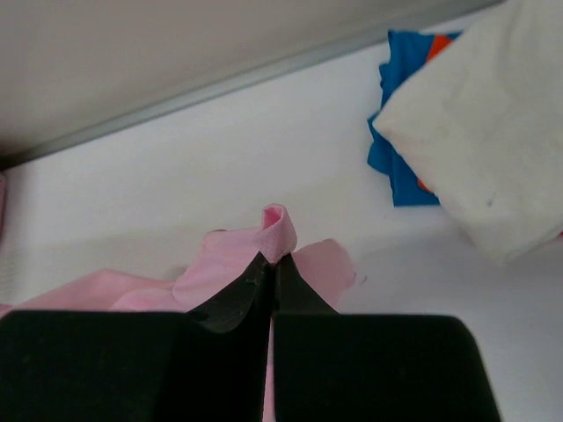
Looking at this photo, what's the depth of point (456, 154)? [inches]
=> 12.7
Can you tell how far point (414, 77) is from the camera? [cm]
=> 35.1
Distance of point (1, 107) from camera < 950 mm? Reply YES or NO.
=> YES
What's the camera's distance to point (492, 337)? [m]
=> 0.355
